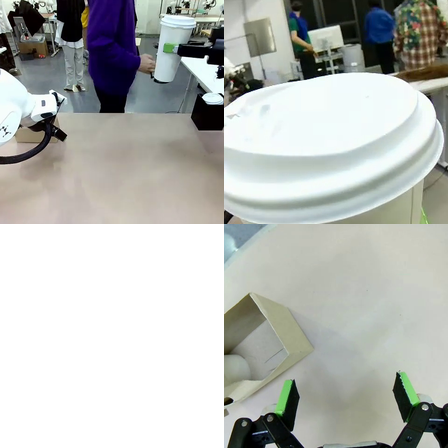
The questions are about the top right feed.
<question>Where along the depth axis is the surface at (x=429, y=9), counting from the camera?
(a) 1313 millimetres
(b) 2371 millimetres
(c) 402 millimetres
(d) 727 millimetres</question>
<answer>b</answer>
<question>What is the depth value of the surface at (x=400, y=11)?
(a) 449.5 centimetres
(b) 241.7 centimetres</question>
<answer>b</answer>
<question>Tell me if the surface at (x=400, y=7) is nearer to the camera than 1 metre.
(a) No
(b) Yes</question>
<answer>a</answer>
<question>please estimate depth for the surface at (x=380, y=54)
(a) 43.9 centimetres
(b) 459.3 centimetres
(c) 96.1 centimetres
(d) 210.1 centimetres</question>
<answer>b</answer>
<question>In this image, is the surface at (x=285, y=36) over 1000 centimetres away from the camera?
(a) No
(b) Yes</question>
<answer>a</answer>
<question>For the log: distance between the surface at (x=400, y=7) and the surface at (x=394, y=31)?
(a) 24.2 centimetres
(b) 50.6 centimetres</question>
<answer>a</answer>
